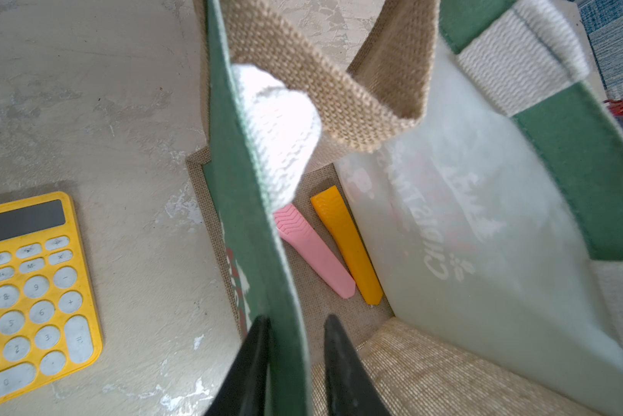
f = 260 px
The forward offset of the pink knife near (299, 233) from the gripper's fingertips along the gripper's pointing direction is 6.5in.
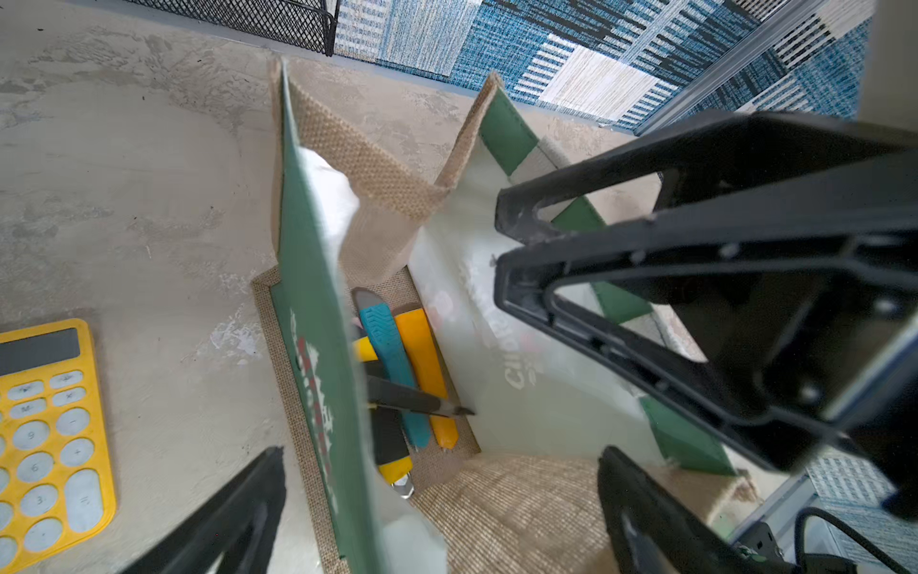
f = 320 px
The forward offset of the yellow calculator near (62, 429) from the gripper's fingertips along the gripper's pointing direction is 3.4in.
